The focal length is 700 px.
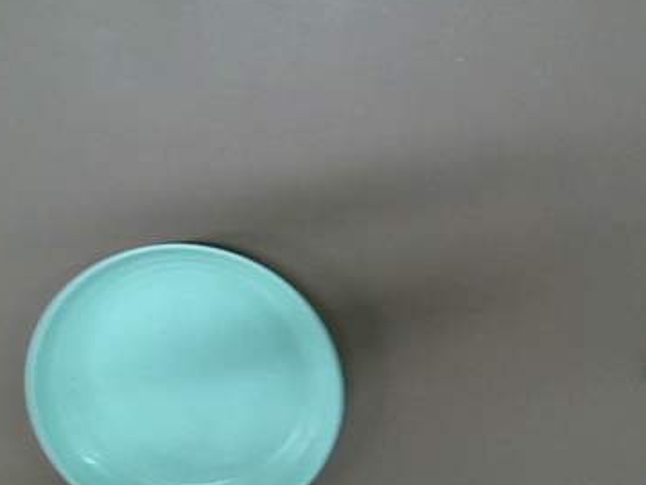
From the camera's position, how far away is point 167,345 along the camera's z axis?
44.5 centimetres

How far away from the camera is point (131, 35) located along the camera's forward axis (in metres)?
0.409

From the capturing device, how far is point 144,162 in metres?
0.425

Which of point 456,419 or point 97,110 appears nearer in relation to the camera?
point 97,110

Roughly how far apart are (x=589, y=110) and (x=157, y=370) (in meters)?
0.317

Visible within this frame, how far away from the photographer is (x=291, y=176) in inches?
16.94

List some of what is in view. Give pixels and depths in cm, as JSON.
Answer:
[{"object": "green plate", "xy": [185, 387], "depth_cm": 45.1}]

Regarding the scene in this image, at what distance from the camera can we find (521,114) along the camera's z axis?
428mm

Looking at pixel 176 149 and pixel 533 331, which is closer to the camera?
pixel 176 149

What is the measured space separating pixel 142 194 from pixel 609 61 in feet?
0.962

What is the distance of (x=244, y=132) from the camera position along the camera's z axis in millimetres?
423

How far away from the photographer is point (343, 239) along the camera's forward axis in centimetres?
44.0

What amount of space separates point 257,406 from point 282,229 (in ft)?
0.392

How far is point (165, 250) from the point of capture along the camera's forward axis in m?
0.413

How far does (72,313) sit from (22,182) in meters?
0.086

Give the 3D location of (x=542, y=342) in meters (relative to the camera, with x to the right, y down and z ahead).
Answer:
(0.144, 0.066, 0.460)

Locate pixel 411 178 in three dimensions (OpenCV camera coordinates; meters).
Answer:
(0.054, -0.039, 0.434)

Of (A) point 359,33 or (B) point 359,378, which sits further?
(B) point 359,378
